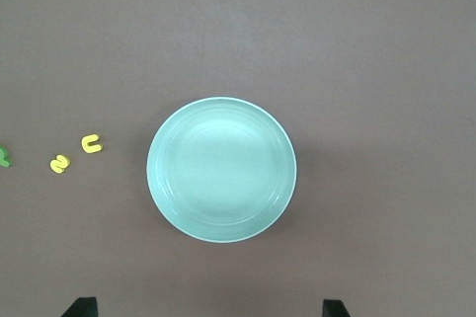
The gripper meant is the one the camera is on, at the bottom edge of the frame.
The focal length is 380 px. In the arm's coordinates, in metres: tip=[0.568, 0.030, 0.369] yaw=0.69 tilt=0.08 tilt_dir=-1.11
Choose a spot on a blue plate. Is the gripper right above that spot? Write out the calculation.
Blue plate: pixel (222, 159)
Going straight down, the gripper lands at: (233, 163)
Gap right in the picture: about -0.015 m
Gap up in the picture: about 0.006 m
Picture right, in the arm's axes = (cos(yaw), sin(yaw)) = (cos(0.69), sin(0.69)) = (0.771, 0.637)
Picture up, in the arm's axes = (-sin(yaw), cos(yaw)) = (-0.637, 0.771)
Move = gap right * picture right + gap up * picture up = -0.015 * (0.771, 0.637) + 0.006 * (-0.637, 0.771) = (-0.015, -0.005) m
Goal = tip + move = (0.568, 0.030) + (-0.015, -0.005) = (0.553, 0.025) m
Distance to move = sqrt((-0.015)^2 + (-0.005)^2) = 0.016 m
Lined up (within 0.02 m)? 0.016 < 0.02, so yes
